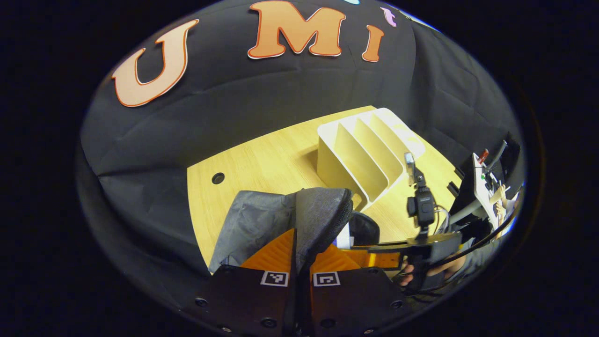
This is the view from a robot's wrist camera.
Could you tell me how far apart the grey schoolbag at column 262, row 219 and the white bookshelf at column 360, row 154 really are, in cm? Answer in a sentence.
Measured in 3D, the distance from the grey schoolbag at column 262, row 219 to the white bookshelf at column 360, row 154 is 32.5 centimeters.
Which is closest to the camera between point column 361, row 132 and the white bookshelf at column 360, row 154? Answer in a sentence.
Looking at point column 361, row 132 and the white bookshelf at column 360, row 154, the camera sits closer to the white bookshelf at column 360, row 154.
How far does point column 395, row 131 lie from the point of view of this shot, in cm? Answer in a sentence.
The picture puts point column 395, row 131 at a depth of 41.7 centimeters.
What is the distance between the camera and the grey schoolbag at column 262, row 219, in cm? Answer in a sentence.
The estimated depth of the grey schoolbag at column 262, row 219 from the camera is 35.4 centimeters.
